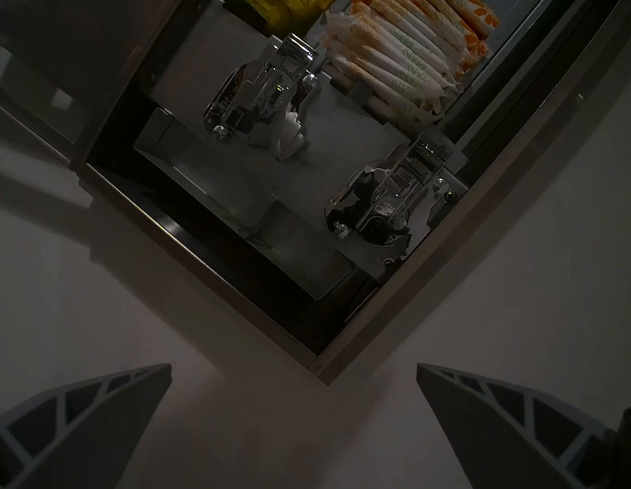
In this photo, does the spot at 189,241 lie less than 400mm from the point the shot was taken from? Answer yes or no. Yes
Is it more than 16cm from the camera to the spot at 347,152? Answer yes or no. Yes
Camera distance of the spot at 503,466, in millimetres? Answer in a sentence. The spot at 503,466 sits 73mm from the camera.
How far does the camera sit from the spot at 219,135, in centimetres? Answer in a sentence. Looking through the camera, the spot at 219,135 is about 29cm away.
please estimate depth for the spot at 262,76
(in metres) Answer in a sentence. The spot at 262,76 is at a depth of 0.27m.
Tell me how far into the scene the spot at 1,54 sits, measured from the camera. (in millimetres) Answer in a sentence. The spot at 1,54 is at a depth of 355mm.
